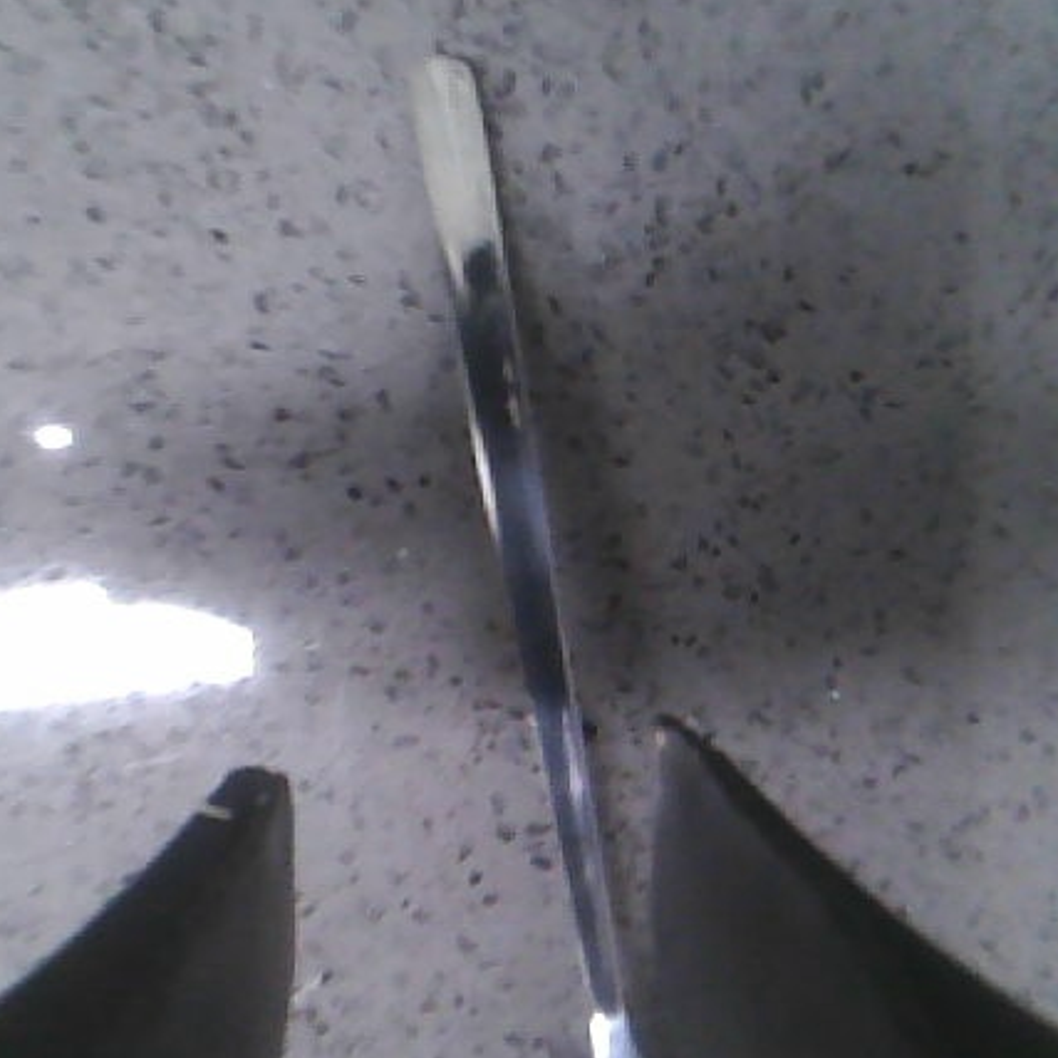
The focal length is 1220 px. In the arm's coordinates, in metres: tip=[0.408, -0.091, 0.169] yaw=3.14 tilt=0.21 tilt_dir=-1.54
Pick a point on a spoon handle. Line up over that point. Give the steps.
Spoon handle: at (449, 120)
Going straight down, the gripper lands at: (484, 686)
Offset right in the picture ≈ -0.003 m
Offset up in the picture ≈ 0.077 m
Picture right, in the arm's axes = (cos(yaw), sin(yaw)) = (cos(3.14), sin(3.14)) = (-1.000, 0.002)
Picture up, in the arm's axes = (-sin(yaw), cos(yaw)) = (-0.002, -1.000)
Move = offset right * picture right + offset up * picture up = -0.003 * (-1.000, 0.002) + 0.077 * (-0.002, -1.000) = (0.003, -0.077) m
New position = tip + move = (0.408, -0.091) + (0.003, -0.077) = (0.411, -0.168) m
Length of the move = sqrt(0.003^2 + (-0.077)^2) = 0.077 m
Already lined up (within 0.02 m)? 0.077 >= 0.02, so no
